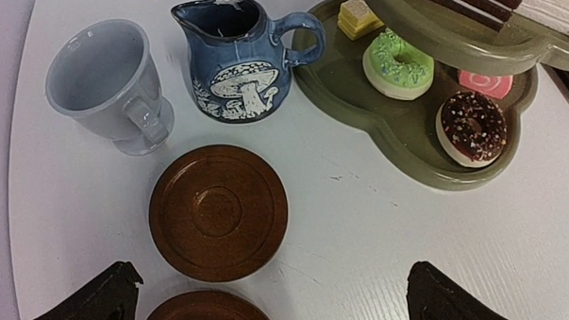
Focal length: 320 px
Q: As the picture shows it, must the chocolate sprinkled doughnut at 472,125 be moved right or left so that it lines up with the unmoving gripper?
A: Left
Q: In this photo, which way must the green iced doughnut at 398,66 travel vertically to reach the chocolate sprinkled doughnut at 472,125: up or down?
A: Down
Q: Which direction should the gripper move sideways to line up with the green iced doughnut at 398,66?
A: Right
